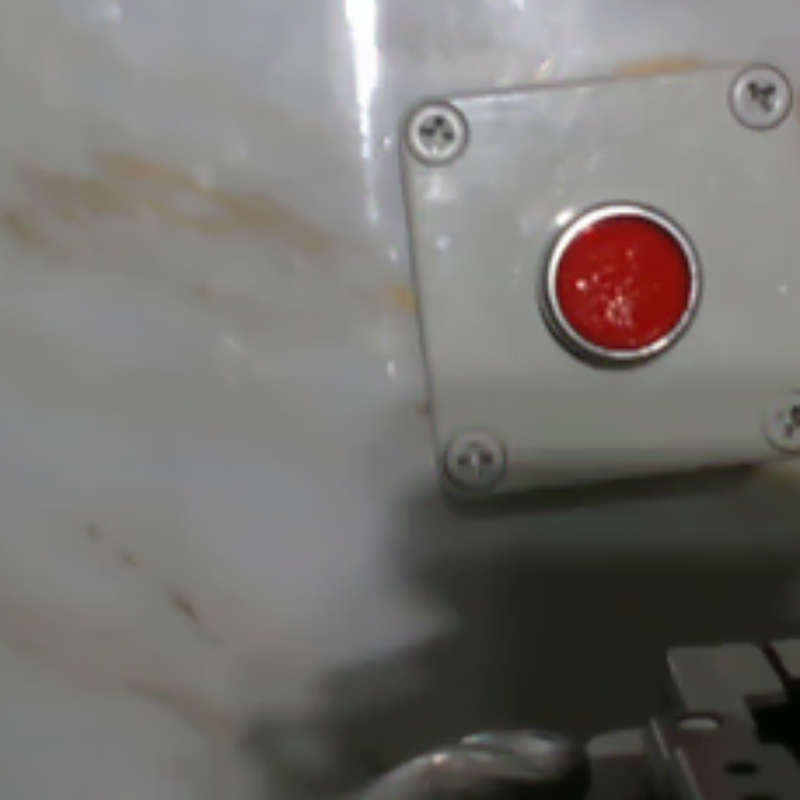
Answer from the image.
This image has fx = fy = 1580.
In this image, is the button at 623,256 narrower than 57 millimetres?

yes

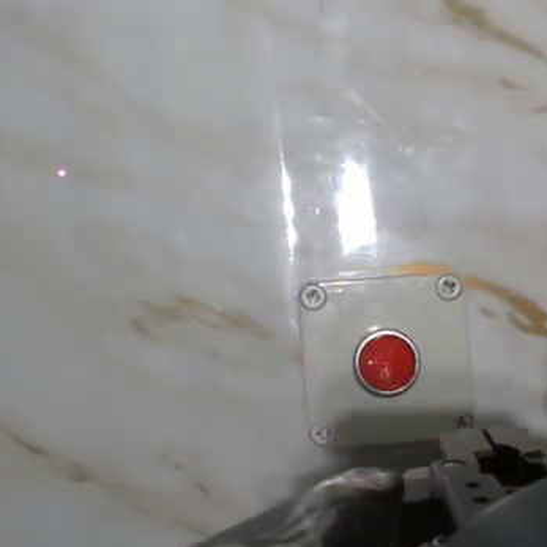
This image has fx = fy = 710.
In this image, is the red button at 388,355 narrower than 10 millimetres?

no

